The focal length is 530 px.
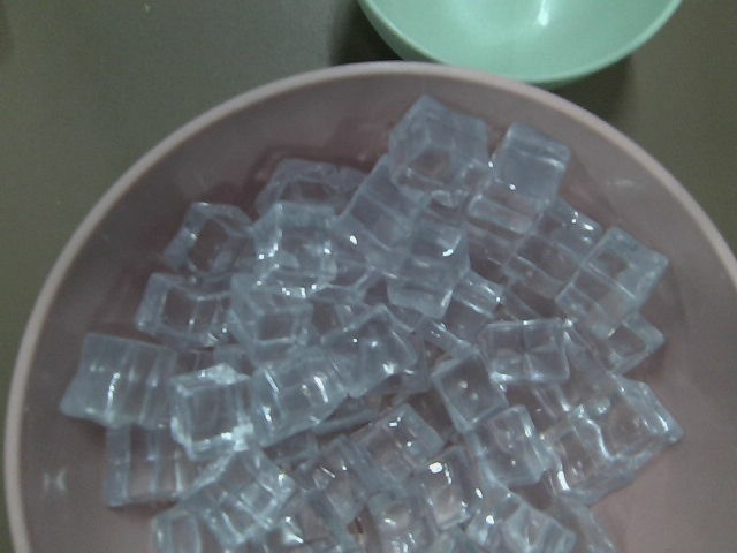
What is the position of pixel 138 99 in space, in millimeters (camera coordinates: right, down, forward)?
(-104, -79, 240)

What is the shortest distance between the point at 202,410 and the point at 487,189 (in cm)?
10.9

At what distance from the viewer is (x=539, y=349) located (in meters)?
0.18

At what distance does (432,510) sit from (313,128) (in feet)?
0.43

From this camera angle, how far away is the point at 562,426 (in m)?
0.18

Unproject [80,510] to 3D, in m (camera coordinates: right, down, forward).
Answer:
(-0.084, 0.068, 0.153)

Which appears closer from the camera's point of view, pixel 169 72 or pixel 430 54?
pixel 430 54

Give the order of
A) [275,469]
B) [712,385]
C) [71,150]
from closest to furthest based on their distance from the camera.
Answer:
1. [712,385]
2. [275,469]
3. [71,150]

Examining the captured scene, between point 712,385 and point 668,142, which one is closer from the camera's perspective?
point 712,385

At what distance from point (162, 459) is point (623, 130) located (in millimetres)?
230

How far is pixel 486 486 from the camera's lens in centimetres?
18.3

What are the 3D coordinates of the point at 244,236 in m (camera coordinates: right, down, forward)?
(-0.039, -0.012, 0.167)

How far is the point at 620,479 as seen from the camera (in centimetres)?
17.9

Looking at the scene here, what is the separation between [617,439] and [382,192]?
114 mm

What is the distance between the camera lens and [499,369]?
0.18m

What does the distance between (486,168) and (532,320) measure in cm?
5.7

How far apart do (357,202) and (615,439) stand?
11.8 centimetres

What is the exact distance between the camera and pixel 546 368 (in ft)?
0.59

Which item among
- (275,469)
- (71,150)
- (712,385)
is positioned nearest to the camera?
(712,385)

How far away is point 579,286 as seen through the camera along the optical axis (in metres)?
0.16

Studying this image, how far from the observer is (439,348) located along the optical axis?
179mm

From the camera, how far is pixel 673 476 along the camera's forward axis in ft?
0.55

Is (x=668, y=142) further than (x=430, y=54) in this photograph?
Yes
